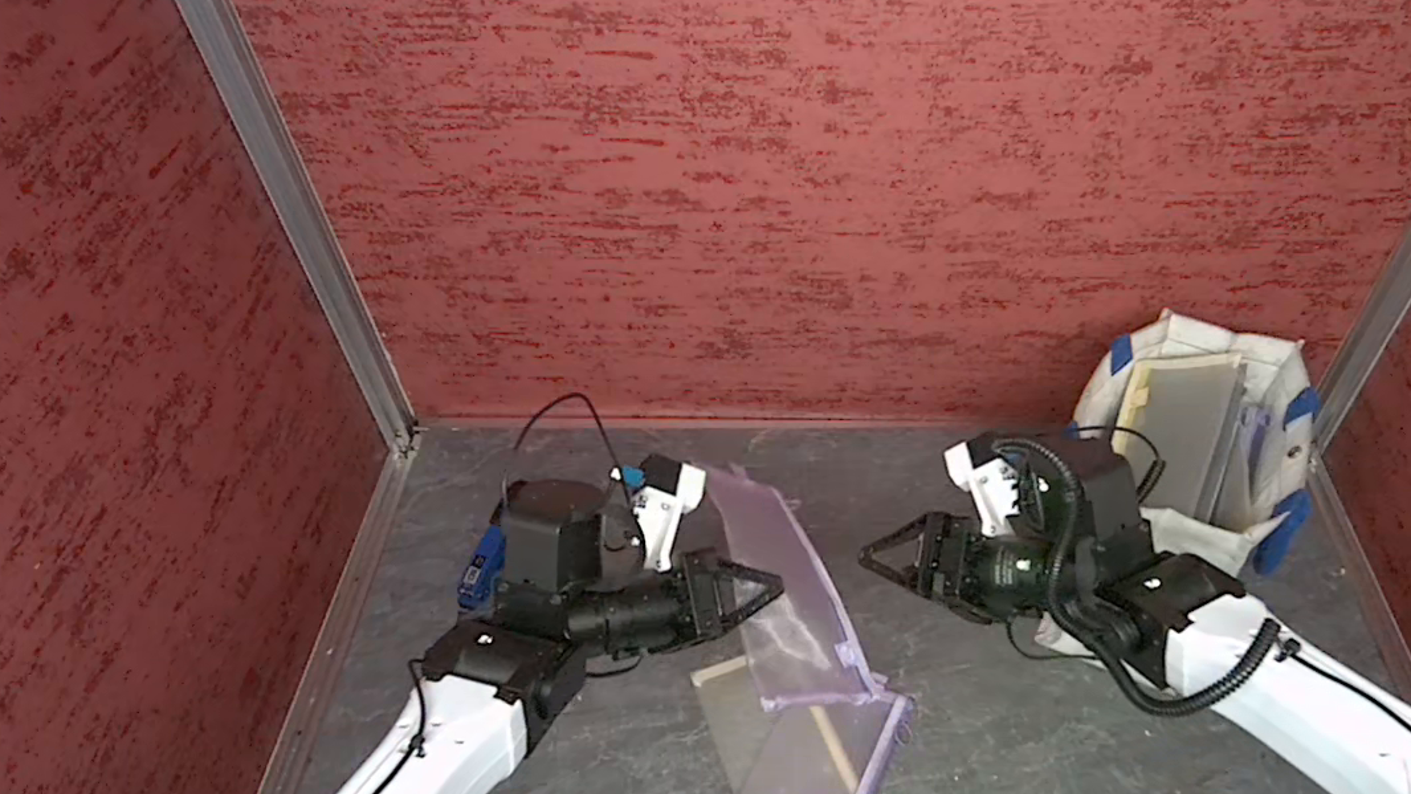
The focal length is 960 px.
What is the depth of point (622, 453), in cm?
120.7
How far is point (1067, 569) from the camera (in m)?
0.656
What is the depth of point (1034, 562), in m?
0.718
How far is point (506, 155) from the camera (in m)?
0.975
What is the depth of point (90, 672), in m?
0.740
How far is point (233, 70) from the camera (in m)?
0.889
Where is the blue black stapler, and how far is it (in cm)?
(485, 570), 104.6 cm
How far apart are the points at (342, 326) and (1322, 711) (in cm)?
106.2
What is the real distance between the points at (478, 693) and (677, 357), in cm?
68.7
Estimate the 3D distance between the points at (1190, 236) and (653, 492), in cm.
68.3
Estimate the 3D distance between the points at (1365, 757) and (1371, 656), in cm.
62.1
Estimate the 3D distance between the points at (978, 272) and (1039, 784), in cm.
55.6
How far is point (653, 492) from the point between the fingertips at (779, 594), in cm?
13.2
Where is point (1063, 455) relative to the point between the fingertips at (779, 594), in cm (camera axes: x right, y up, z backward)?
19.0, 10.2, 14.3
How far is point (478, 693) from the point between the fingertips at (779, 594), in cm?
27.0
